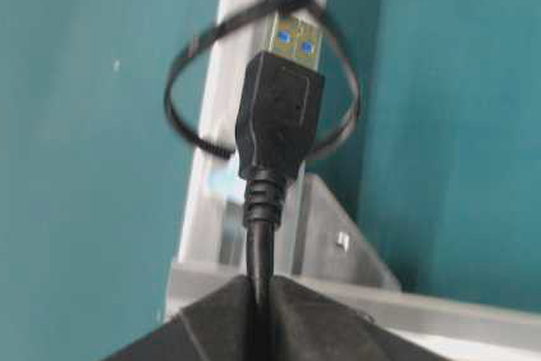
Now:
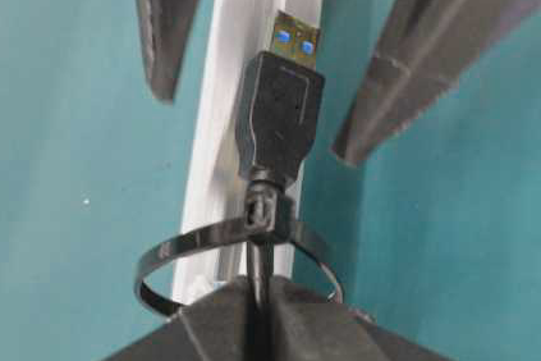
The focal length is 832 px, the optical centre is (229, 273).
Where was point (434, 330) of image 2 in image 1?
[446, 192]
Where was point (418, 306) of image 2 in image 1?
[432, 170]
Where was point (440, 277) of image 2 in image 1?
[453, 144]
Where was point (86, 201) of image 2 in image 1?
[116, 64]
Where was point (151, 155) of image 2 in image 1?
[179, 28]
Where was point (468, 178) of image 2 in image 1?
[481, 54]
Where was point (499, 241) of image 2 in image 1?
[510, 112]
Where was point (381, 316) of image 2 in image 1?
[396, 179]
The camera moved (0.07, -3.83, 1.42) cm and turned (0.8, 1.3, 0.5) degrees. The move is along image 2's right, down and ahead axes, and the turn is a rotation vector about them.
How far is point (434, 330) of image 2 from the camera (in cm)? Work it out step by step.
Match in image 1: (446, 192)
Lens distortion: small
With the camera's turn undone = (446, 192) rotated by (-0.8, -1.3, -0.5) degrees = (425, 202)
Disparity in y = 202 − 330 = -128 px
Pixels from centre = 202 − 273 = -71 px
Depth = (focal length × move down − pixels from centre × move ahead) / disparity = (832 × (-3.83) − (-71) × 1.42) / (-128) = (-3186.56 − (-100.82)) / (-128) = -3085.74 / (-128) = 24.1 cm
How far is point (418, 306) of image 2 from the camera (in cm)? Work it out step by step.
Match in image 1: (432, 170)
Lens distortion: small
With the camera's turn undone = (432, 170) rotated by (-0.8, -1.3, -0.5) degrees = (411, 181)
Disparity in y = 181 − 306 = -125 px
Pixels from centre = 181 − 273 = -92 px
Depth = (focal length × move down − pixels from centre × move ahead) / disparity = (832 × (-3.83) − (-92) × 1.42) / (-125) = (-3186.56 − (-130.64)) / (-125) = -3055.92 / (-125) = 24.4 cm
